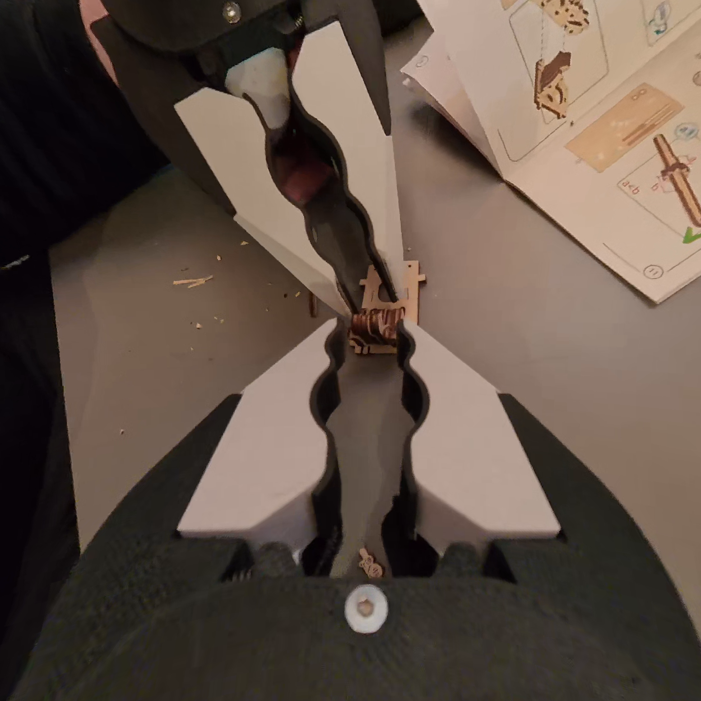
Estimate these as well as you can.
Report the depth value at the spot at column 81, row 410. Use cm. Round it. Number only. 25
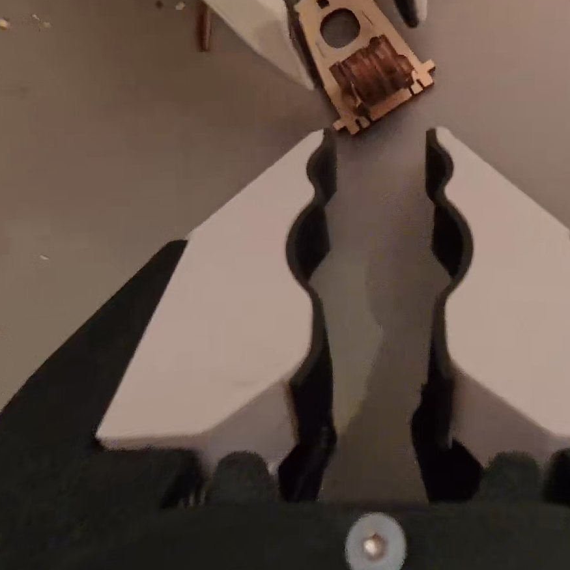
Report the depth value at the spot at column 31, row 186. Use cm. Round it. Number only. 20
